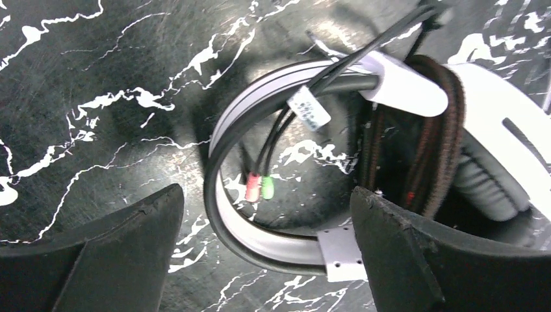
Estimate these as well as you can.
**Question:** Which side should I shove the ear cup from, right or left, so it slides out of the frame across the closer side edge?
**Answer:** Left.

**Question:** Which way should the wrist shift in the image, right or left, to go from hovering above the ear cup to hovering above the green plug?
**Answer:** Left.

